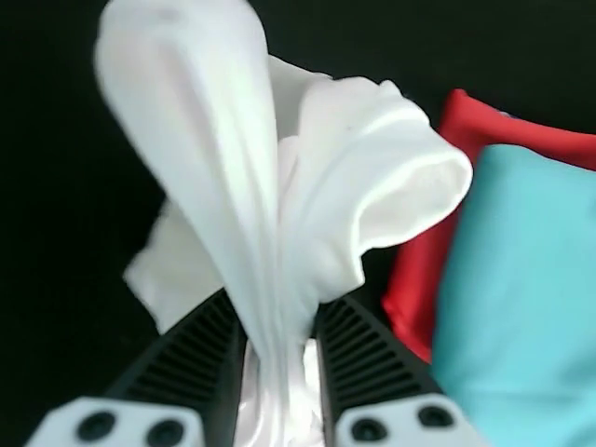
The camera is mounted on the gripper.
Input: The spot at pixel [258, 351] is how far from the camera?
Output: 4.5 in.
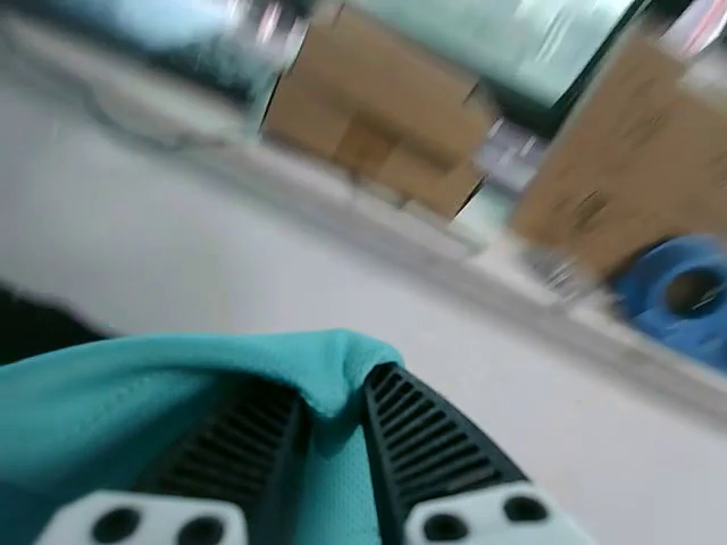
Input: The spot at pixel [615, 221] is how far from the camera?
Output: 23.6 in.
